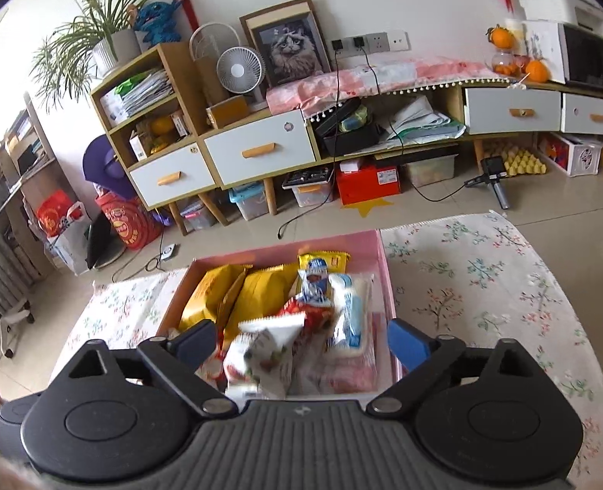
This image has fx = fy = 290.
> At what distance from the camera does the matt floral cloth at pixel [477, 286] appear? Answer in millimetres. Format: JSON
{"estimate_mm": 268}
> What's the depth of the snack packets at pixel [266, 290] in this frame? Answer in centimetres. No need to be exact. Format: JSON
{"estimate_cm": 29}
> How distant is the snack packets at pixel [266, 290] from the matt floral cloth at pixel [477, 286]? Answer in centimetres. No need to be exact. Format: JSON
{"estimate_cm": 23}
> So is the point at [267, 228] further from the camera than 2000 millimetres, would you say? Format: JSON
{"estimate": false}
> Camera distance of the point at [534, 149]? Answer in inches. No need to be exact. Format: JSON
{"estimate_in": 40}
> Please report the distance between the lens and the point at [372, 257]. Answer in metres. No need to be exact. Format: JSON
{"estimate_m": 0.34}
